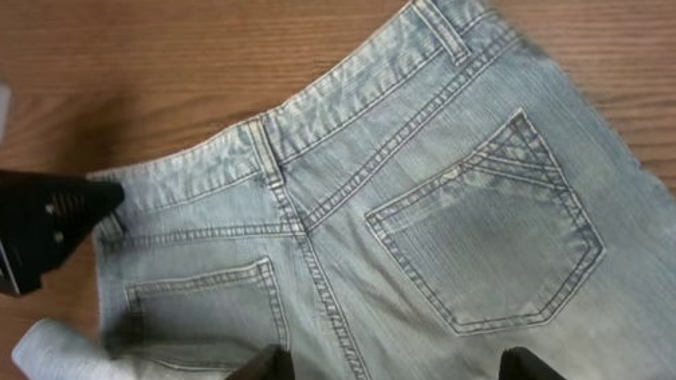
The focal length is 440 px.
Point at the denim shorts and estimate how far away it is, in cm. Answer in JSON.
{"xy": [420, 223], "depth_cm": 31.4}
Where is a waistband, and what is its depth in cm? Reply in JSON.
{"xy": [164, 183], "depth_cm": 35.7}
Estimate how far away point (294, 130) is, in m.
0.33
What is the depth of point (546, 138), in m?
0.29
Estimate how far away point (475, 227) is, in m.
0.31
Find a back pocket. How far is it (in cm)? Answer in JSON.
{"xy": [488, 236], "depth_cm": 30.4}
